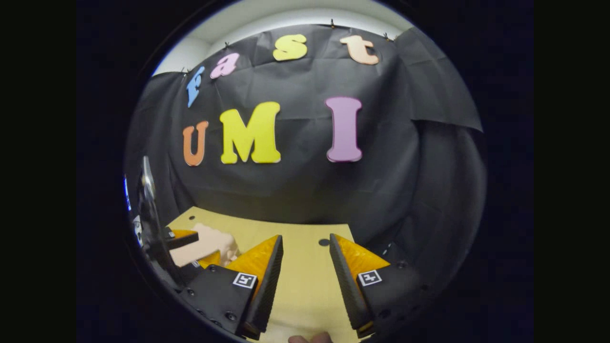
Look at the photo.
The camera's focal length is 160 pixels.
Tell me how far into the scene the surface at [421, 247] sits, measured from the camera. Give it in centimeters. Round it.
61 centimeters from the camera.
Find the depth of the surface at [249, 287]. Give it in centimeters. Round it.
I'd estimate 6 centimeters.
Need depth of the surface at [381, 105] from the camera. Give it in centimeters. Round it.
Close to 56 centimeters.
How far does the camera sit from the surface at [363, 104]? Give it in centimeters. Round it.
It's about 56 centimeters away.
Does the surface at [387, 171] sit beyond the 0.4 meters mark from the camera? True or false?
true
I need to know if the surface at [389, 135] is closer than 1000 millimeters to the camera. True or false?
true
